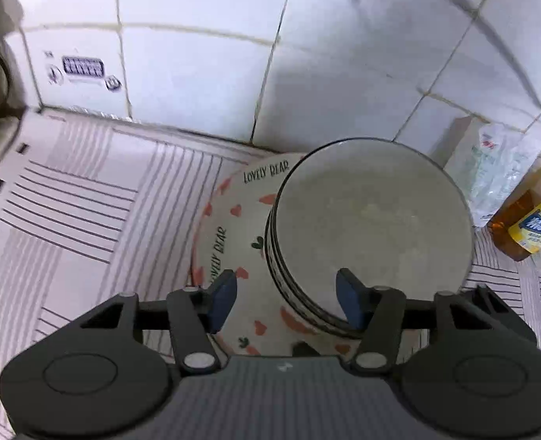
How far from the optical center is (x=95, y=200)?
25.0cm

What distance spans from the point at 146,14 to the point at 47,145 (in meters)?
0.188

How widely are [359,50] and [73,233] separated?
1.003 ft

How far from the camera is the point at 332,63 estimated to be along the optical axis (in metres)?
0.230

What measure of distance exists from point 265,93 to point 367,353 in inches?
10.19

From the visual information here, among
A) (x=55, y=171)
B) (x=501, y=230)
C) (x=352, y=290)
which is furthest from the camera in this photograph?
(x=501, y=230)

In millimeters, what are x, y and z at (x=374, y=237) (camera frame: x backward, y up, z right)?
(-159, -10, 59)

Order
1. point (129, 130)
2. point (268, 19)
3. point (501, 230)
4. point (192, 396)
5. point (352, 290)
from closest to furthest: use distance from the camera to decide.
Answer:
point (192, 396) < point (352, 290) < point (268, 19) < point (129, 130) < point (501, 230)

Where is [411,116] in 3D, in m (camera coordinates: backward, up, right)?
(-0.263, 0.106, 0.145)

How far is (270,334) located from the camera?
20.4 centimetres

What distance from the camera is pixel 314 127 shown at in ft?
0.978

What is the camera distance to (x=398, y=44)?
200mm

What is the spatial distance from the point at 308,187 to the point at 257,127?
0.566ft

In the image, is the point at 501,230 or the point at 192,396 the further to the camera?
the point at 501,230

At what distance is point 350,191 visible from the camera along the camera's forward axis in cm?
15.9

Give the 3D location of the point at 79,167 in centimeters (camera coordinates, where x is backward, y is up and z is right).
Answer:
(-26.0, 5.3, -20.4)

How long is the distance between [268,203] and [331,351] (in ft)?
0.447

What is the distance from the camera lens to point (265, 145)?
328 mm

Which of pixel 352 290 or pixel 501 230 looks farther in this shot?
pixel 501 230

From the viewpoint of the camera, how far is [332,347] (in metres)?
0.208

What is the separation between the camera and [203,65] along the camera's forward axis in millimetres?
245

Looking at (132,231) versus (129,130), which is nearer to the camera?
(132,231)

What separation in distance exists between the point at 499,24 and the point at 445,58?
6.9 cm
